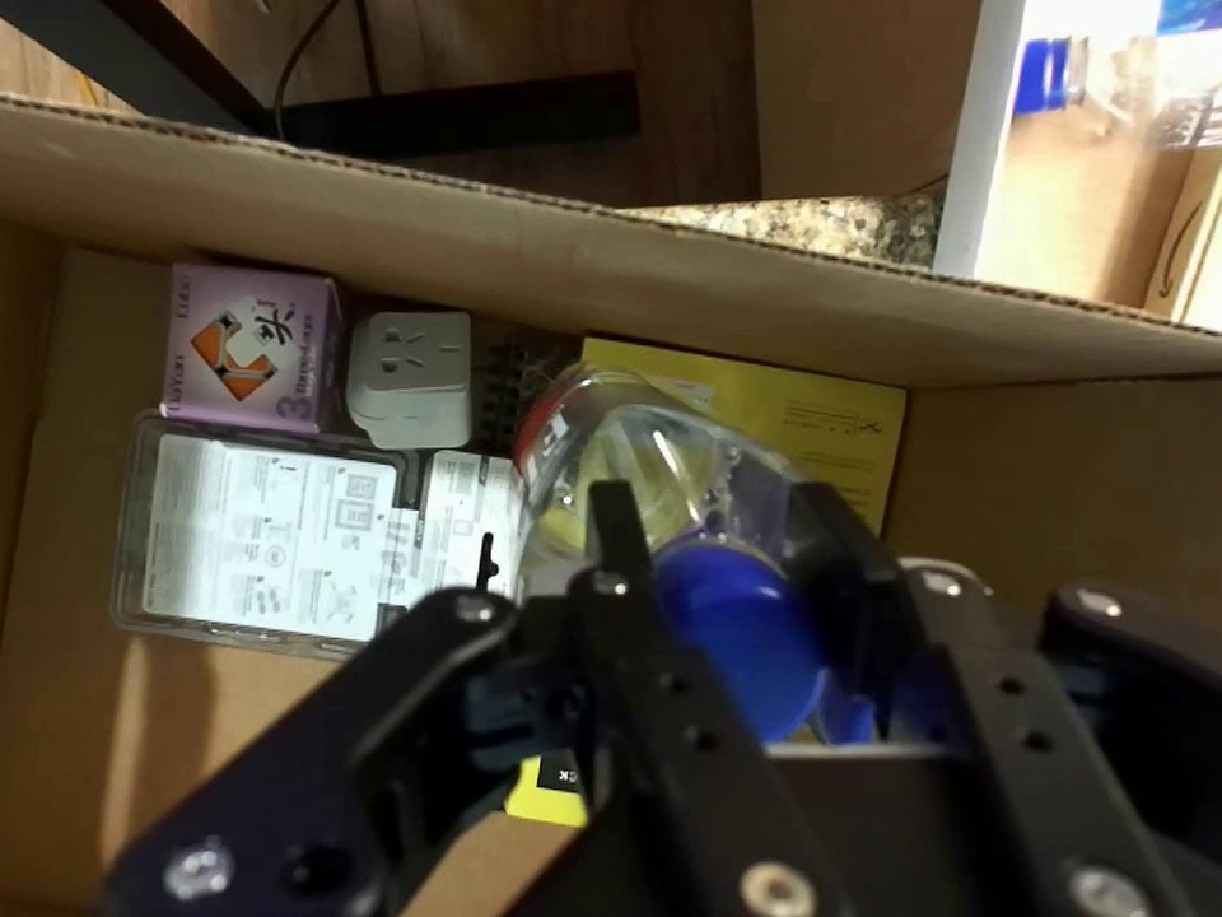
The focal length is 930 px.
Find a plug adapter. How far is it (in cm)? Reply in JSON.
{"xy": [410, 381], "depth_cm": 37.6}
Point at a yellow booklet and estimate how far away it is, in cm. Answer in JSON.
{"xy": [828, 438], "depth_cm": 39.4}
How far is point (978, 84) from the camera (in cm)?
41.8
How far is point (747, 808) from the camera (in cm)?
7.7
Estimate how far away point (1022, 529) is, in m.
0.29
